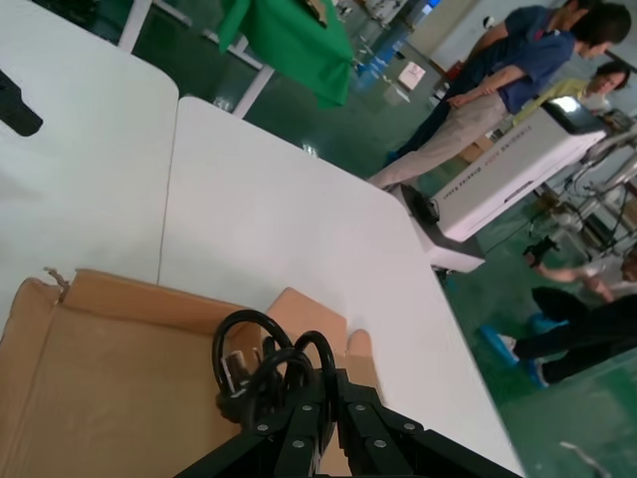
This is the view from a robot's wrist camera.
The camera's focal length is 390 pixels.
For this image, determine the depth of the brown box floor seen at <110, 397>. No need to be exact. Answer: 0.3m
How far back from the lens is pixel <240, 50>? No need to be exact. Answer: 2.3m
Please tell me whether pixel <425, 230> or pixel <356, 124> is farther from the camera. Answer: pixel <356, 124>
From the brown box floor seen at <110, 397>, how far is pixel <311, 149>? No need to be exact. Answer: 2.2m
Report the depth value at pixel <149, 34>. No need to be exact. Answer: 2.0m
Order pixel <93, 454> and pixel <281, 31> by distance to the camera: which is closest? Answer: pixel <93, 454>
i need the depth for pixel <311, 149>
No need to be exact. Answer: 2.4m
